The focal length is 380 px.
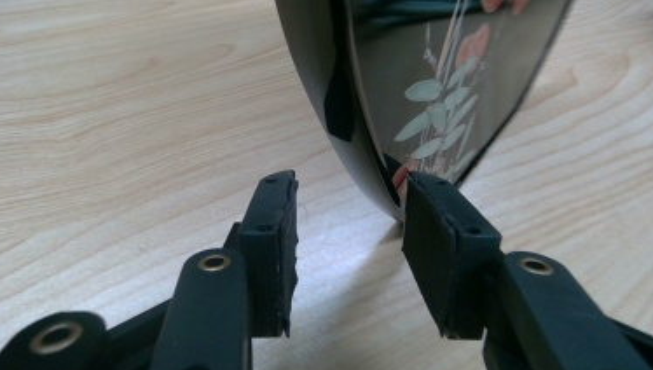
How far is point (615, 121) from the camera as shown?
205mm

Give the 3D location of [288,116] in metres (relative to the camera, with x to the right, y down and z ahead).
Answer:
(-0.018, -0.033, 0.183)

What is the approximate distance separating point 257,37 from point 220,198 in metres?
0.119

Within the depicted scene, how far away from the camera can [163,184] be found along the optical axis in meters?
0.150

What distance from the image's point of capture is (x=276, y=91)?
0.634 feet

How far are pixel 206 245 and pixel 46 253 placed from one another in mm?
54

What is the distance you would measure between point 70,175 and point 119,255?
4.6 cm

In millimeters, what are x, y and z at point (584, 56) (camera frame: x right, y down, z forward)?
(164, -82, 245)

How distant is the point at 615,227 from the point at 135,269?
0.616ft

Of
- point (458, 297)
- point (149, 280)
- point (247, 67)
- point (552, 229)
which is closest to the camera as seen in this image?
point (458, 297)

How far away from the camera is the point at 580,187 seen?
0.172 metres

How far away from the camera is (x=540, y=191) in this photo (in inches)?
6.62

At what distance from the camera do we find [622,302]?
0.138m

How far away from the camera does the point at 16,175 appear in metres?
0.145

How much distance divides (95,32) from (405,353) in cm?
23.1

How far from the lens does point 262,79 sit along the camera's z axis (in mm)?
198

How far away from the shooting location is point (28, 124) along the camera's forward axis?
162 mm

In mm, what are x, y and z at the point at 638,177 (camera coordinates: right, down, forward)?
(145, -4, 180)

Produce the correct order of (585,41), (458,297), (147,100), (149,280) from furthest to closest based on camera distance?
(585,41), (147,100), (149,280), (458,297)

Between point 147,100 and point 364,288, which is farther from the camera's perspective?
point 147,100

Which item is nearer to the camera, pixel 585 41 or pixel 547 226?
pixel 547 226

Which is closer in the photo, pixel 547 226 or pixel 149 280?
pixel 149 280

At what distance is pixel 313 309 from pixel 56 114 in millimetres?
146
